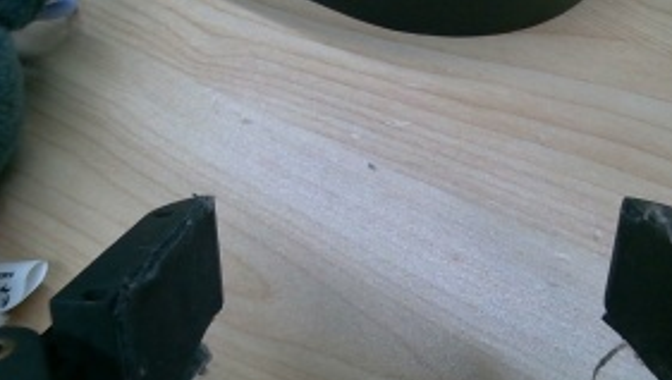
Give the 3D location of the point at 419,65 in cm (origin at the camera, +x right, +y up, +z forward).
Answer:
(2.7, 4.0, 16.8)

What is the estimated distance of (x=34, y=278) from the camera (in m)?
0.13

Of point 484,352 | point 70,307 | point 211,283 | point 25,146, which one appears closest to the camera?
point 70,307

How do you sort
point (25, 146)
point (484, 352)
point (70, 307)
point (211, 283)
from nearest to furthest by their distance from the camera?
point (70, 307) < point (211, 283) < point (484, 352) < point (25, 146)

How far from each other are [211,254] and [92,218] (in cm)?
6.7

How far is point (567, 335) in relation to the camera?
0.13 metres

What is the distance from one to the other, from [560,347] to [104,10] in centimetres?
17.2

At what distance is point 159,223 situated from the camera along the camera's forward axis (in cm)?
8.4

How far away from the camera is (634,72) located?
16.9 cm

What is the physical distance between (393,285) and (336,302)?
0.61 inches

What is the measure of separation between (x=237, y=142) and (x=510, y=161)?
0.263 feet

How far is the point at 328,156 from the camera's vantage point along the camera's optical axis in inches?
5.96

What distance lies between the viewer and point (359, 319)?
5.09 inches

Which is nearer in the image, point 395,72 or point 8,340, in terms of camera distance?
point 8,340

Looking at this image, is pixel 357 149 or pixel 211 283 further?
pixel 357 149

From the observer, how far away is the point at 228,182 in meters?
0.15

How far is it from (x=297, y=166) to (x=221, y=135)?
0.081ft

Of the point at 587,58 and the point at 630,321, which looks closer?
the point at 630,321

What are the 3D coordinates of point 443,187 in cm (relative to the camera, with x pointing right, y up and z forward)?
(3.1, 0.1, 14.7)

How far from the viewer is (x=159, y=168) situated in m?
0.15

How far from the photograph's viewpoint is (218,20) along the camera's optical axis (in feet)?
0.58

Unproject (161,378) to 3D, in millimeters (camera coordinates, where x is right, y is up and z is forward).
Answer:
(-24, -26, 73)

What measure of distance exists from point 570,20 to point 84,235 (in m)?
0.17
